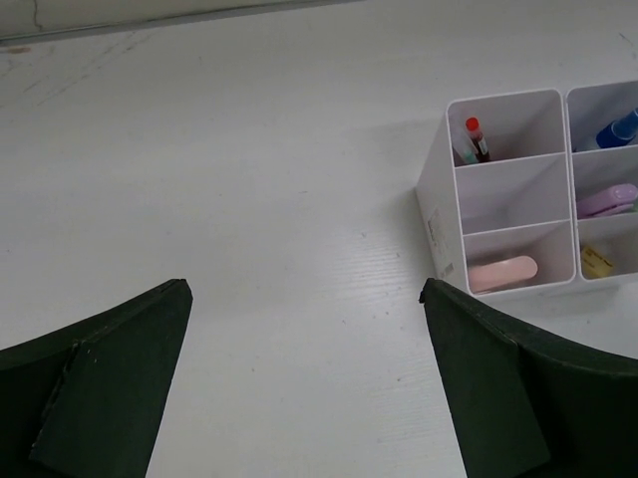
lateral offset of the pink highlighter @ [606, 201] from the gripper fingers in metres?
Right 0.227 m
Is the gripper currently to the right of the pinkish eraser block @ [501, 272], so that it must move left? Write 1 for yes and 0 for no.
0
